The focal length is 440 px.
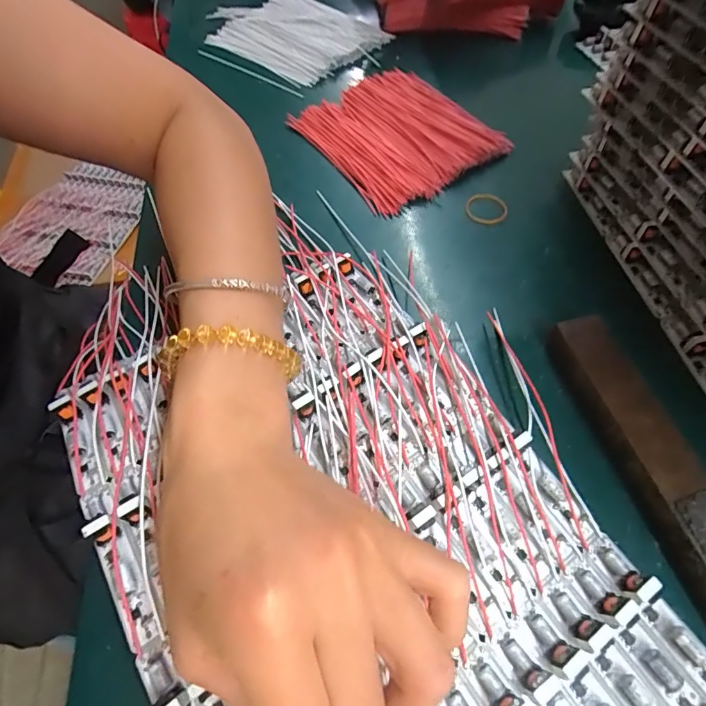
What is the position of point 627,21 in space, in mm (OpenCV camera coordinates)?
(175, -211, 278)

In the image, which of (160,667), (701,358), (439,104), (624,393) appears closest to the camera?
(160,667)

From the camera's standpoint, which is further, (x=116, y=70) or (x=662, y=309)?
(x=662, y=309)

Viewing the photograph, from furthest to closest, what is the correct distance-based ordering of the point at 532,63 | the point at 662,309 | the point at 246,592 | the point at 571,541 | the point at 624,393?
1. the point at 532,63
2. the point at 662,309
3. the point at 624,393
4. the point at 571,541
5. the point at 246,592

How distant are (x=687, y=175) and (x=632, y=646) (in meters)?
0.252

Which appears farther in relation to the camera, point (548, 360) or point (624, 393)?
point (548, 360)

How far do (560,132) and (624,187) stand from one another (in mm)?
94

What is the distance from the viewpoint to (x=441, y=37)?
1.655 ft

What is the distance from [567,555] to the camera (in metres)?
0.200

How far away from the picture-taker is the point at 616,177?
31.2 centimetres

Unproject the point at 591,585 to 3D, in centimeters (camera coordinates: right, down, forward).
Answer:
(10.4, 10.1, 19.0)

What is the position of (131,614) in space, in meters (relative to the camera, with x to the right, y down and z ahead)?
(-0.093, 0.109, 0.182)

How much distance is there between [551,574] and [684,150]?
0.242 meters

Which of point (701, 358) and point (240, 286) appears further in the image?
point (701, 358)

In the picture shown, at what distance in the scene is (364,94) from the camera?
0.411m

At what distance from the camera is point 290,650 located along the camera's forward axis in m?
0.107

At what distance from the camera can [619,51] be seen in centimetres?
29.2

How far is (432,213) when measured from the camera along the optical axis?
13.45 inches

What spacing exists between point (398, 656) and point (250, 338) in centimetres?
12.4

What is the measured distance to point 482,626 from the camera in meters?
0.186

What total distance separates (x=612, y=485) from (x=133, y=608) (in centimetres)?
23.0

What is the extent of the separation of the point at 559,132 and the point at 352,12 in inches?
13.53

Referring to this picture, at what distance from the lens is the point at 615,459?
0.223 m
